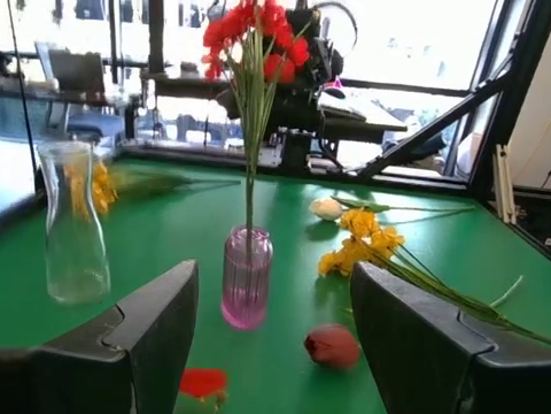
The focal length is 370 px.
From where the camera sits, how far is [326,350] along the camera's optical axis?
11.91 inches

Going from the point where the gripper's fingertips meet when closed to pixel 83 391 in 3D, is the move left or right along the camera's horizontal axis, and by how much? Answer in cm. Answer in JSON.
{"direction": "left", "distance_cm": 2.4}

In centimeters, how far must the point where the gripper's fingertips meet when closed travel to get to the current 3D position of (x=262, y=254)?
19.4

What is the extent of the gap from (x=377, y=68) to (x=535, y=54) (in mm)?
2912

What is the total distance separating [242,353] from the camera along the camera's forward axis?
0.31 metres

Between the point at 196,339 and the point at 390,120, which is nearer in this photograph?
the point at 196,339

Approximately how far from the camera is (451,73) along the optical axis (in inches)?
131.75

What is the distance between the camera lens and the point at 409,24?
3224mm

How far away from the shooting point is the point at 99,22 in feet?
9.91

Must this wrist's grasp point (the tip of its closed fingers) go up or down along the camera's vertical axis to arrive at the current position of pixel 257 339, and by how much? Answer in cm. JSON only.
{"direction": "down", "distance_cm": 9.8}

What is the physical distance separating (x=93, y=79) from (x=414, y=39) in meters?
2.61

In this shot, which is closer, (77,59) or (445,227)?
(445,227)

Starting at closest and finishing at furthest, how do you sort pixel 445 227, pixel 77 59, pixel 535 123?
1. pixel 445 227
2. pixel 77 59
3. pixel 535 123

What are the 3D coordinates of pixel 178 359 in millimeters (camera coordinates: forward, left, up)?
(83, 22, -35)

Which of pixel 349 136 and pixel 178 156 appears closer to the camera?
pixel 178 156

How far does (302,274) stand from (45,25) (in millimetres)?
3599

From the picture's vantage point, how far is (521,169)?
127.70 inches

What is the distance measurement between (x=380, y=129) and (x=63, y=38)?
3.12 metres

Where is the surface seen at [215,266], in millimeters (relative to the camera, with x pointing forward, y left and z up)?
(427, 71, -69)

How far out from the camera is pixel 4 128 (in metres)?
3.22

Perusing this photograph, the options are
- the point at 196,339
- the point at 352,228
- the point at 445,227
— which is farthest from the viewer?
the point at 445,227

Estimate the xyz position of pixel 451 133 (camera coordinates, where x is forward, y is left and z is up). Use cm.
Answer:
(347.5, -157.0, 65.4)

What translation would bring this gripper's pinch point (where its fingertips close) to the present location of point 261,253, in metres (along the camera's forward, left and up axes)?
(0.192, 0.013, -0.018)

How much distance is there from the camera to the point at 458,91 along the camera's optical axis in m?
3.39

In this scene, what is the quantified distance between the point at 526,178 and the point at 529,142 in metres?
0.31

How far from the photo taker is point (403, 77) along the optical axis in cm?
337.9

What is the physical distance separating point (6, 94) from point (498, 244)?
2.23m
